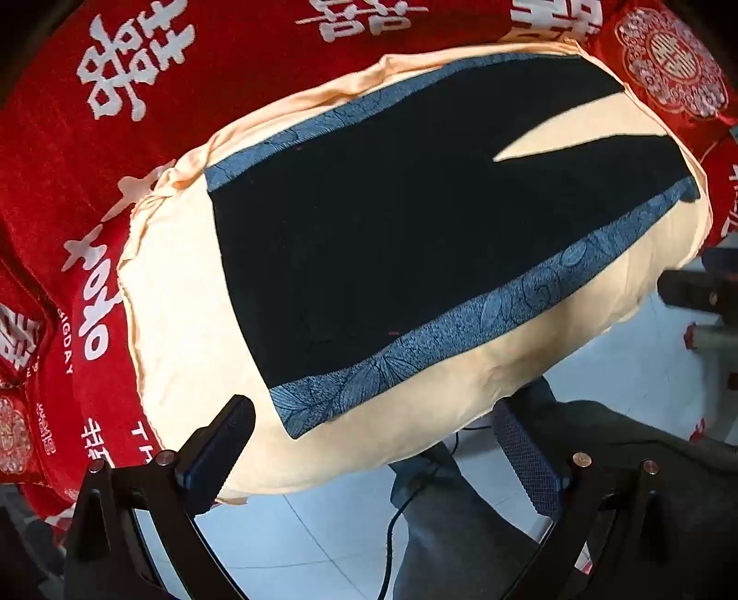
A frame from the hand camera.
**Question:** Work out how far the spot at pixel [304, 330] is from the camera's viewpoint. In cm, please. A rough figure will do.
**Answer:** roughly 26 cm

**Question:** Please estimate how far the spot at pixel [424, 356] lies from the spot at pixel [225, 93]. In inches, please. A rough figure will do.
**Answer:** roughly 18 in

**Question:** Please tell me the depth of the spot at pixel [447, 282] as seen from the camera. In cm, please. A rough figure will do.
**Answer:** roughly 26 cm

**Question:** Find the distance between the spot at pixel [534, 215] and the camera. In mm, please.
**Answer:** roughly 250 mm

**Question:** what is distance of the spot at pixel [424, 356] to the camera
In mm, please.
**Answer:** roughly 244 mm

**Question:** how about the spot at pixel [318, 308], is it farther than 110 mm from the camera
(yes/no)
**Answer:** yes

